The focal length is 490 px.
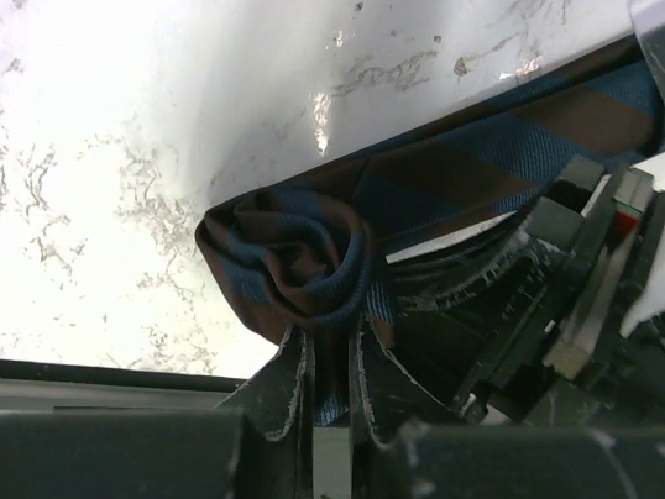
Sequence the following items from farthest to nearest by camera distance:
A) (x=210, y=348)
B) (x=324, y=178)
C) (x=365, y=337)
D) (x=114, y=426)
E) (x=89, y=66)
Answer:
(x=210, y=348) → (x=324, y=178) → (x=89, y=66) → (x=365, y=337) → (x=114, y=426)

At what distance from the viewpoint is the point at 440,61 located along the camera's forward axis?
0.577 feet

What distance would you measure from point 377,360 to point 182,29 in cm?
11.9

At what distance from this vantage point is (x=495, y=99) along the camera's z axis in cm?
18.6

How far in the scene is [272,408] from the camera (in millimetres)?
78

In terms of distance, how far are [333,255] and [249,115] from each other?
0.201 ft

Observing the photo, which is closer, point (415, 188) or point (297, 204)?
point (297, 204)

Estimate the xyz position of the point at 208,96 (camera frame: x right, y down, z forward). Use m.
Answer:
(-0.042, -0.051, 0.164)

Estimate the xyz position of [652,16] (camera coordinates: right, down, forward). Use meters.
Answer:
(0.056, -0.041, 0.084)

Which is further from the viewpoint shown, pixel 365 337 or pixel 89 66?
pixel 89 66

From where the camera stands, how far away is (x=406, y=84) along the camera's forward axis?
0.178 metres

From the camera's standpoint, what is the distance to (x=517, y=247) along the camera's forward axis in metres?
0.115

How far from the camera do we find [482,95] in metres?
0.186

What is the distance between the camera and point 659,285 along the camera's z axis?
0.097 meters

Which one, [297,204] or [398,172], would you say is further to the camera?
[398,172]

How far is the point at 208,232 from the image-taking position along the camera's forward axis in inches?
6.69

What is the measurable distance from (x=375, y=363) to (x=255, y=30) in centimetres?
11.5

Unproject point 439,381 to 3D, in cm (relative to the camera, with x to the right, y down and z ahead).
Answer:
(3.5, 4.3, 15.8)

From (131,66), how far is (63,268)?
0.082 m

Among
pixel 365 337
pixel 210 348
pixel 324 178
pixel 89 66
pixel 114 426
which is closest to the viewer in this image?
pixel 114 426

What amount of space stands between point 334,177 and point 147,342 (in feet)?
0.361

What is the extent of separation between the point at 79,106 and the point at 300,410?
13.2 centimetres

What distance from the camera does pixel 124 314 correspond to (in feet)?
0.661
